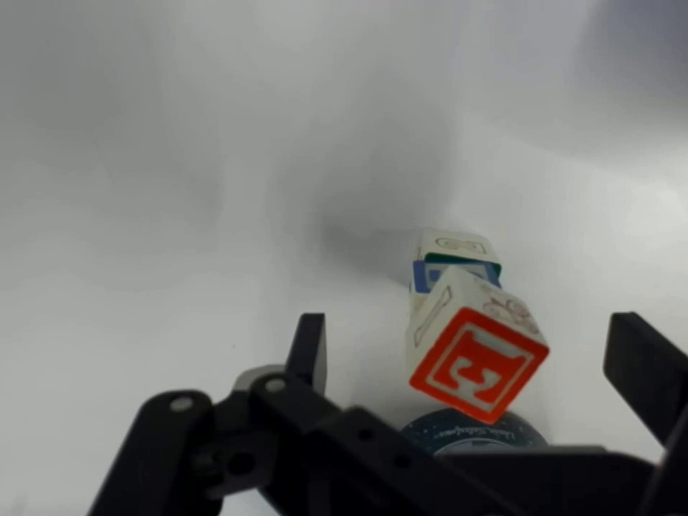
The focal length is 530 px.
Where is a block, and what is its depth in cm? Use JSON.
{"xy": [477, 350], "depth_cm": 14.8}
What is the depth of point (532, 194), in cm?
22.2
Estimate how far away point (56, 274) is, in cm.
24.1
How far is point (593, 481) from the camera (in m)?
0.088
